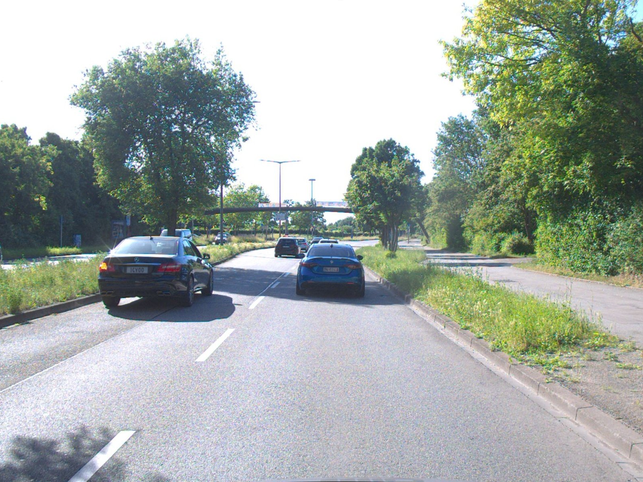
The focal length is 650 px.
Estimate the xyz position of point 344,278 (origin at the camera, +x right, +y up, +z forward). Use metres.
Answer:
(0.58, -0.91, 16.66)

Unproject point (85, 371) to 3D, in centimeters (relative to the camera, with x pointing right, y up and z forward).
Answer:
(-274, -144, 760)

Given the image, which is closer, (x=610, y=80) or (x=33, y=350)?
(x=33, y=350)

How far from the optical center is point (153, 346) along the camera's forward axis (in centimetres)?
927

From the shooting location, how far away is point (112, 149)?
28.4m

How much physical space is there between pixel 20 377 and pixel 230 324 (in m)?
4.88

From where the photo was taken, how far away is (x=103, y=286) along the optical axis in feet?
40.7

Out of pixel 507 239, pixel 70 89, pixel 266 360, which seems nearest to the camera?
pixel 266 360

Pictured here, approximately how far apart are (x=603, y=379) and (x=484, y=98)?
17425mm

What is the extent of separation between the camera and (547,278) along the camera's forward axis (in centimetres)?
2156

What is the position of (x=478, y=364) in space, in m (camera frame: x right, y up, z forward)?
(1.98, -1.48, 8.14)

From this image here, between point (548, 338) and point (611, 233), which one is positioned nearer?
point (548, 338)

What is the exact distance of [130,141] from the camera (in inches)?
1085

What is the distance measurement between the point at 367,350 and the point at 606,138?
582 inches

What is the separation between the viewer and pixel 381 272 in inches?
1047

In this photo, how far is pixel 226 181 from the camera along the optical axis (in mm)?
32295

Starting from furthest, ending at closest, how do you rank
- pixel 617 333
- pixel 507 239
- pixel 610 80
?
pixel 507 239, pixel 610 80, pixel 617 333

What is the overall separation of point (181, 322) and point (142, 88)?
60.1 feet

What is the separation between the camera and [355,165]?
76.3m

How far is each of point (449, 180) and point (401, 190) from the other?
1167 inches

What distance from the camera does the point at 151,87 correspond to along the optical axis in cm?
2781

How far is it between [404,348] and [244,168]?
22470 millimetres
